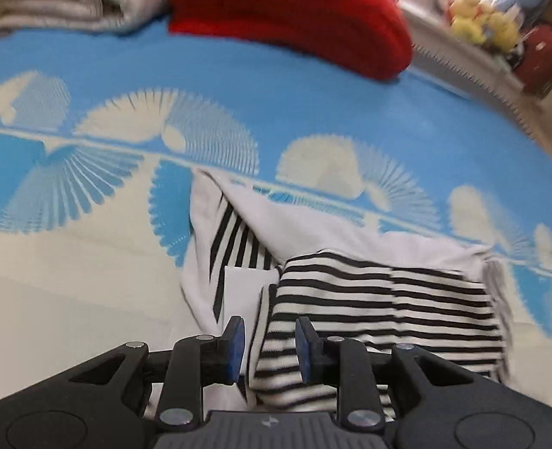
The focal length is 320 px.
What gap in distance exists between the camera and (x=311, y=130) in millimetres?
498

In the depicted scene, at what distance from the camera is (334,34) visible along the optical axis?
603mm

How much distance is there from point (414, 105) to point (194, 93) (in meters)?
0.512

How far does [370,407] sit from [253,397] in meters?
0.212

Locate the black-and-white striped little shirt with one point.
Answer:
[385, 304]

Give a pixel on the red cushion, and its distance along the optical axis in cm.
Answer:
[291, 8], 55.2 cm

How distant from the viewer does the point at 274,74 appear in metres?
0.569

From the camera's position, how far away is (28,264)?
260 mm

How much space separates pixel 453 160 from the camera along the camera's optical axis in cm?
59.1

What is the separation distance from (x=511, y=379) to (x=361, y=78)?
2.236ft

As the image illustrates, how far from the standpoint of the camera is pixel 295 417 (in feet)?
0.188

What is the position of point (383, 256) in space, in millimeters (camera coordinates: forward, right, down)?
(360, 128, 36)

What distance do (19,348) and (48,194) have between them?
0.184 m

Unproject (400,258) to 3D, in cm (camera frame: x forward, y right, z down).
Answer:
(36.4, 15.2, 4.0)

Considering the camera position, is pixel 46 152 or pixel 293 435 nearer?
pixel 293 435

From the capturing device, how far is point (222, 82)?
1.677 feet

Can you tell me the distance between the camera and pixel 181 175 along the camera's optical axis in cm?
37.7

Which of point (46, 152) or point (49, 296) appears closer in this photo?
point (49, 296)

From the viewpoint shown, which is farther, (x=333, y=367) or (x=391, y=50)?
(x=391, y=50)
